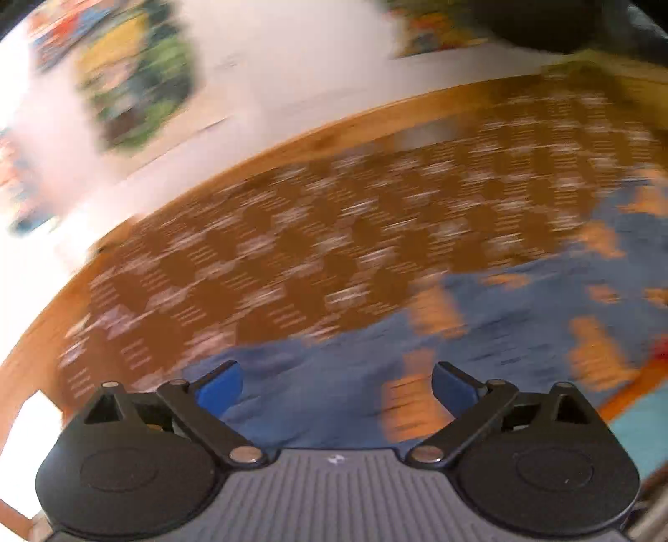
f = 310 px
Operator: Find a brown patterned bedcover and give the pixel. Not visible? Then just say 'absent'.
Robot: x=292, y=250
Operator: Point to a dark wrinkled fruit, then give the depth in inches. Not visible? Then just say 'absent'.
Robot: absent
